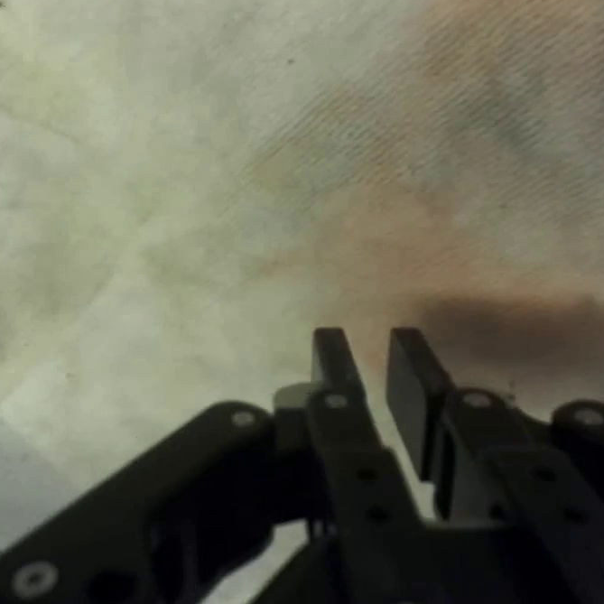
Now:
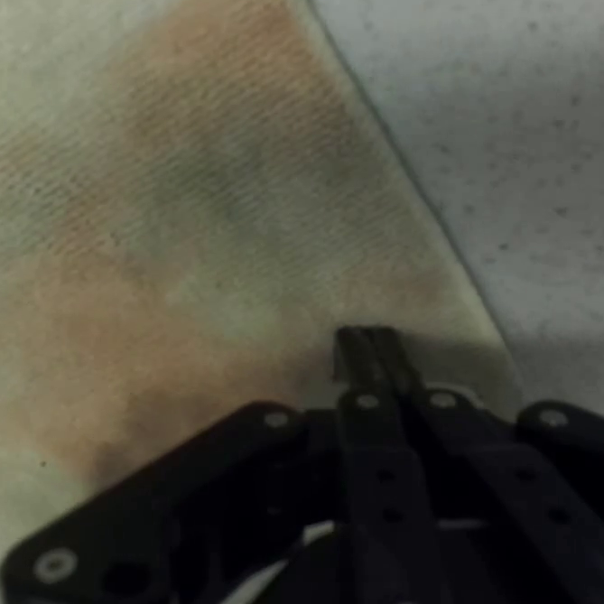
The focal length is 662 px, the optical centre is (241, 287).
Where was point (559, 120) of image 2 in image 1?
out of view
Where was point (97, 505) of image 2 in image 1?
on the gripper
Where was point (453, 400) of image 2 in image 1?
on the gripper
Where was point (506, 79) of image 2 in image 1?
out of view
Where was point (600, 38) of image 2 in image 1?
out of view
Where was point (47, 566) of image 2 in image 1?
on the gripper
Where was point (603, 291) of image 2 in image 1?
out of view
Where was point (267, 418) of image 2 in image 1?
on the gripper
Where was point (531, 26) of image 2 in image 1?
out of view
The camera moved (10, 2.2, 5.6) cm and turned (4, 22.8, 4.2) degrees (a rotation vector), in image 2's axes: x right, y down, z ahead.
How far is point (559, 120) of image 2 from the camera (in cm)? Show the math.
Match in image 1: out of view, so can't triangulate
Depth by eye ≈ 14.7 cm
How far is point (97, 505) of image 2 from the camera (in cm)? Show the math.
Match in image 1: it moves with the camera, so can't triangulate
Depth by eye ≈ 9.8 cm
